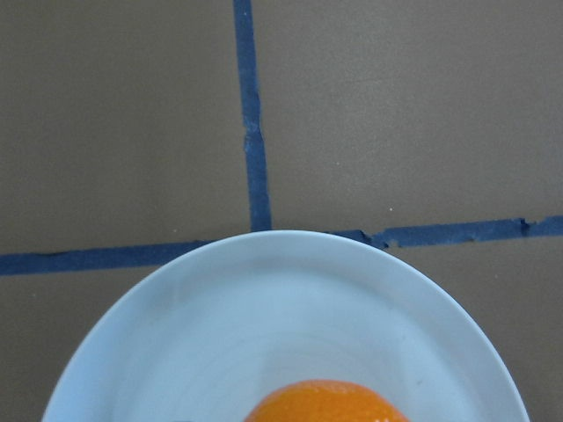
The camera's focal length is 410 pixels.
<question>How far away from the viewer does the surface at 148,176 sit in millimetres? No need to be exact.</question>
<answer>Close to 197 millimeters.</answer>
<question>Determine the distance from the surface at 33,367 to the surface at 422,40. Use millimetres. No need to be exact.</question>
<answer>roughly 247 millimeters</answer>
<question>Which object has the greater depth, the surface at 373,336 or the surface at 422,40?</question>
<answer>That's the surface at 422,40.</answer>
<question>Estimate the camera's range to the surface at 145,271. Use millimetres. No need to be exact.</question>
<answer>About 185 millimeters from the camera.</answer>
